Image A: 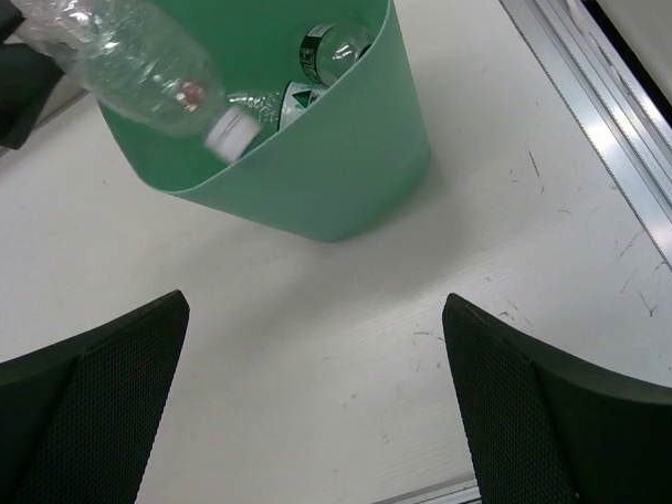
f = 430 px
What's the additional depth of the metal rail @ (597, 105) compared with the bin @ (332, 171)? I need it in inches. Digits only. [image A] 4.2
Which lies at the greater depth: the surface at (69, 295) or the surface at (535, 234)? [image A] surface at (69, 295)
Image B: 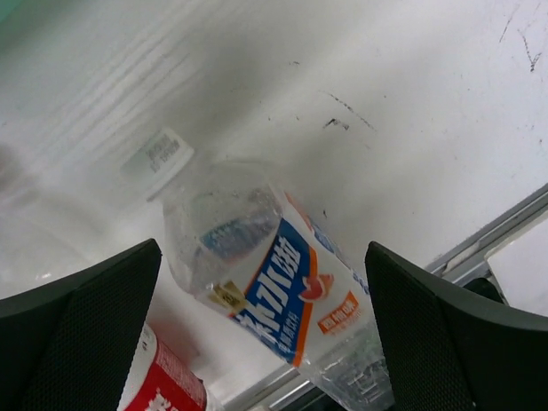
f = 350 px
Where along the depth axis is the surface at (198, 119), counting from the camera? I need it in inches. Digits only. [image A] 9.9
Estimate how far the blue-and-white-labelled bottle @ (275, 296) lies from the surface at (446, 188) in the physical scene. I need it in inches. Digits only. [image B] 5.5
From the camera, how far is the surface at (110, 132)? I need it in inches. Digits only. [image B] 6.9
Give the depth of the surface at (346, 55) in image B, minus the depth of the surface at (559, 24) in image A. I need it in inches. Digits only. -11.1
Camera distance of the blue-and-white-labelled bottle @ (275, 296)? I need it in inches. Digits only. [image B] 6.4
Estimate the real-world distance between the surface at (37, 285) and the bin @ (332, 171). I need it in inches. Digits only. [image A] 23.6
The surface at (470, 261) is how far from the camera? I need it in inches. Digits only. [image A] 17.8
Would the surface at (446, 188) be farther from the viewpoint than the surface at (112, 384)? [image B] yes
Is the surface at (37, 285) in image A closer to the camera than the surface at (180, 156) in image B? no
